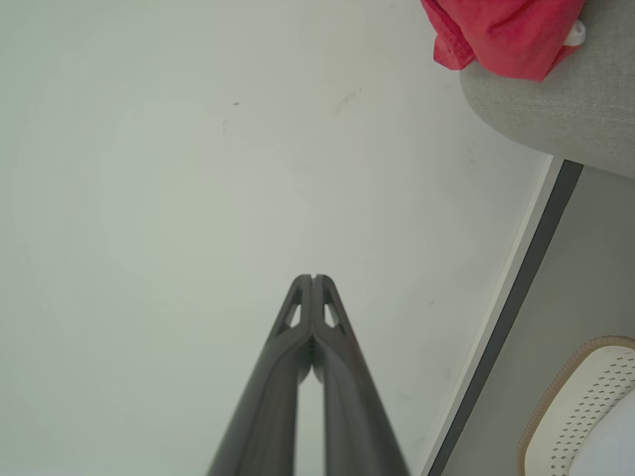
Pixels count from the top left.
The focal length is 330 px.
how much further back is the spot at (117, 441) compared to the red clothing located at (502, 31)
595 mm
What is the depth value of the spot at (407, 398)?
743 mm
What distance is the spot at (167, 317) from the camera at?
646 mm
